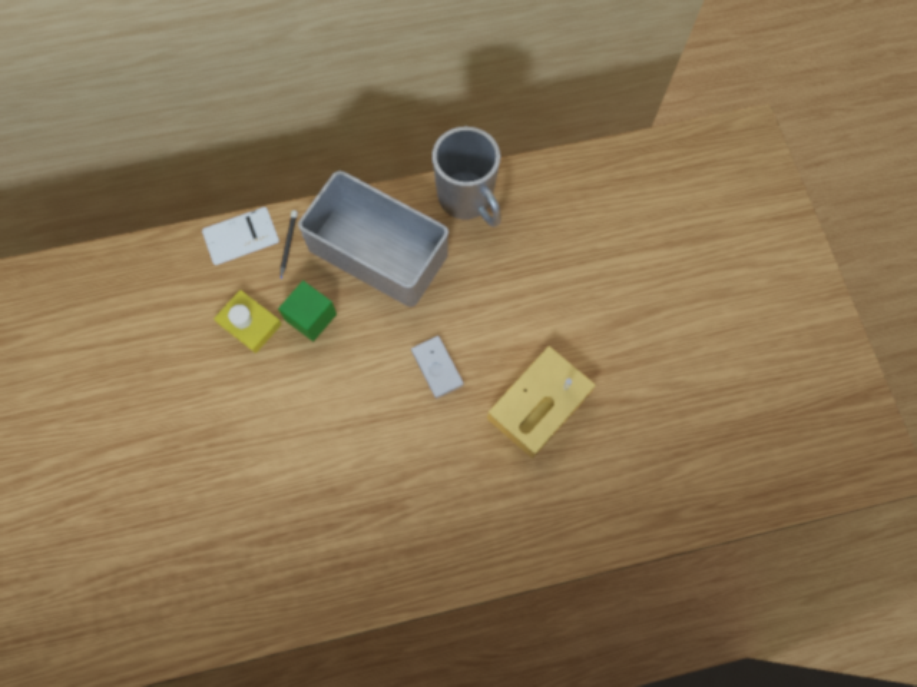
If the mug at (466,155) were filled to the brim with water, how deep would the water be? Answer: About 4 inches.
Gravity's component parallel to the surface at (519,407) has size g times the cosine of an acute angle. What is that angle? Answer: About 89 deg.
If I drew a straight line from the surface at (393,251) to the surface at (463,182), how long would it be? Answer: About 5 inches.
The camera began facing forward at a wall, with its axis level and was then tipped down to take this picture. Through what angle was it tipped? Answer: About 72 deg.
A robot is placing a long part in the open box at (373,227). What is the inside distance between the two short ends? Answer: About 6 inches.
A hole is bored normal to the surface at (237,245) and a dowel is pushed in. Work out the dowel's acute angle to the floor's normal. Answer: About 0 deg.
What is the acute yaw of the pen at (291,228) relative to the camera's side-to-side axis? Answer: About 83 deg.
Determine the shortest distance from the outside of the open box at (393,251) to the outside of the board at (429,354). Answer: About 2 inches.
